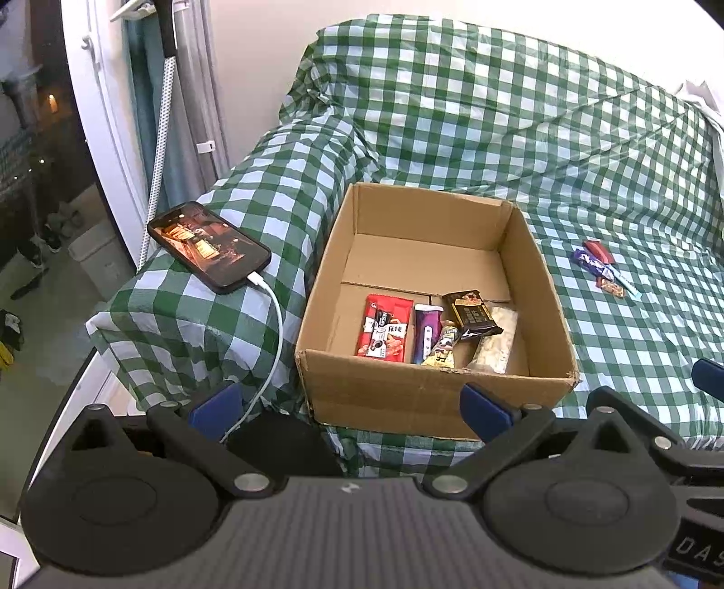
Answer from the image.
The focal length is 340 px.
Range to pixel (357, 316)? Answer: Close to 45cm.
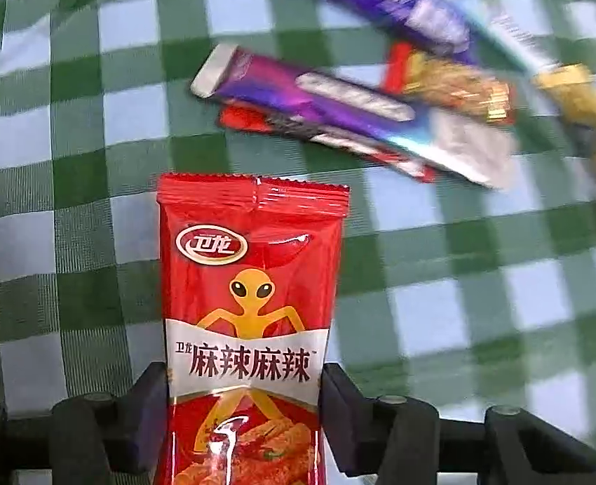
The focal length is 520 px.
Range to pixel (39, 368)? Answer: Close to 20cm.
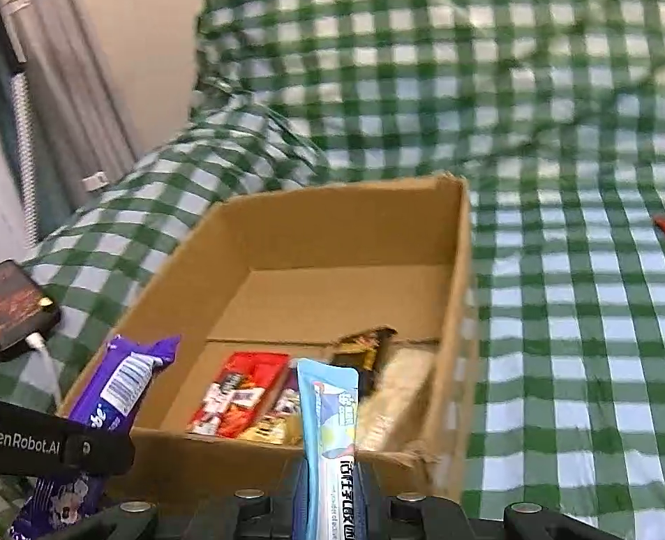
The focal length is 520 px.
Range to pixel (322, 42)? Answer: Close to 77cm.
